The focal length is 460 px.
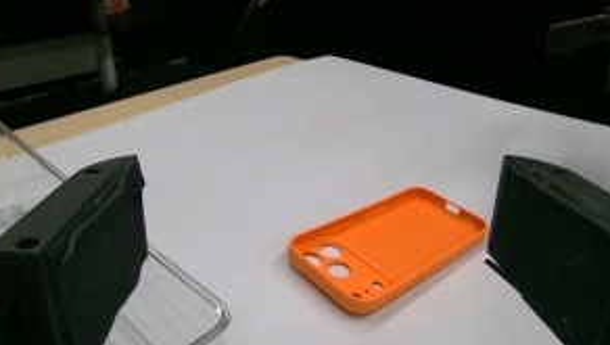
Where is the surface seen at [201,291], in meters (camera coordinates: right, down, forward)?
(-0.043, 0.050, 0.186)

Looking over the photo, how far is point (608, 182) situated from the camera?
1.483 ft

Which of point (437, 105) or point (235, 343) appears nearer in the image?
point (235, 343)

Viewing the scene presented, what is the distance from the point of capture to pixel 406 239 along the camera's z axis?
0.345m

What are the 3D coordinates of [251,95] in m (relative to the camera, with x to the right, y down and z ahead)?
(-0.069, -0.100, 0.586)

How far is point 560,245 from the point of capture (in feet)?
0.268

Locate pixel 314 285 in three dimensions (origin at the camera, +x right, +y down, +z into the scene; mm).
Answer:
(6, 74, 297)

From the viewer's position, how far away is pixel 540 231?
0.086 m

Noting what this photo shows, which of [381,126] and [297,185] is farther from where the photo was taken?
[381,126]

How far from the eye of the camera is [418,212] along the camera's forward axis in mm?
379

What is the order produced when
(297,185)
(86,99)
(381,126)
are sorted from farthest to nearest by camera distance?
1. (86,99)
2. (381,126)
3. (297,185)

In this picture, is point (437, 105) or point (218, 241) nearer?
point (218, 241)

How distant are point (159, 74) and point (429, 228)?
1.059m

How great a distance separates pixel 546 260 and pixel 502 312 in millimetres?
231

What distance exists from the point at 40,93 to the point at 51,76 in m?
0.390

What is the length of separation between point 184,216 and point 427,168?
0.238 metres

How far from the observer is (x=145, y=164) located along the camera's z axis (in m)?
0.416

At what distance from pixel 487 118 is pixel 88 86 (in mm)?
2033

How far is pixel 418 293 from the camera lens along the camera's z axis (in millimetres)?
297

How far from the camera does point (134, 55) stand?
2290 mm

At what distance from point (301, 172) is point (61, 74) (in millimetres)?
1618

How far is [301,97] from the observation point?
594 millimetres

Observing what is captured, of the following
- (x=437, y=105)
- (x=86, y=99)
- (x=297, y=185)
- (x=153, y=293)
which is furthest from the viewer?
(x=86, y=99)
